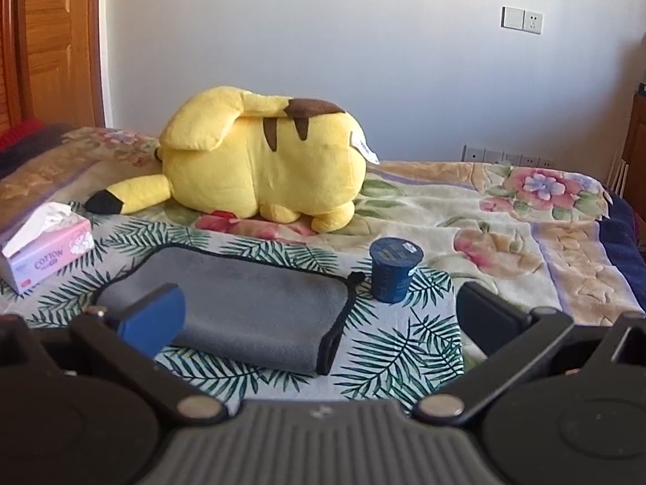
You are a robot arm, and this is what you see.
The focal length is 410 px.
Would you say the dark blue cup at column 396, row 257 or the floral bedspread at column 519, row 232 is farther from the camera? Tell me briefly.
Looks like the floral bedspread.
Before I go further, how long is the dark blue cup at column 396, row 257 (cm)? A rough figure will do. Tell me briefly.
Around 8cm, longest side.
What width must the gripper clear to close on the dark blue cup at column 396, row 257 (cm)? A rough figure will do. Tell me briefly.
Roughly 5cm.
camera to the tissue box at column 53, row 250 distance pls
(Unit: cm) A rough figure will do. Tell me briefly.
Roughly 48cm from the viewpoint.
